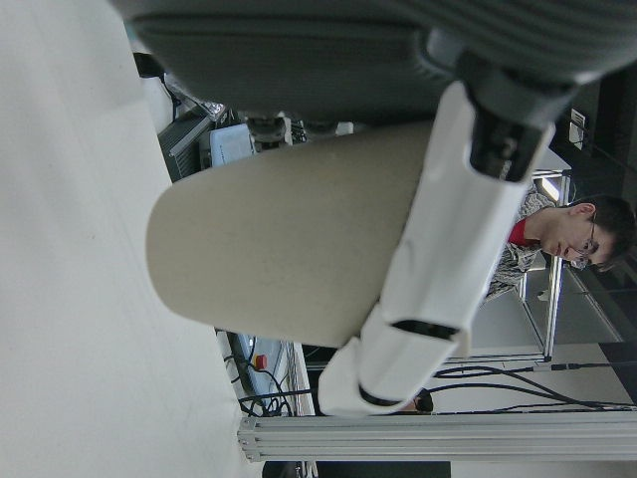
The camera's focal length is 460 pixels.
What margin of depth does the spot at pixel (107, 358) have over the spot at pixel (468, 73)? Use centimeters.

32.8 centimeters

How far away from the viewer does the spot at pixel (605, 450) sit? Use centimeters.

59.9 centimeters

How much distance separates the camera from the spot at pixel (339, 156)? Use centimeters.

11.4 centimeters

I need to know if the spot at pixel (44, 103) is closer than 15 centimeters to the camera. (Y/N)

N

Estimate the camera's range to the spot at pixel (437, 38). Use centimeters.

7.3 centimeters

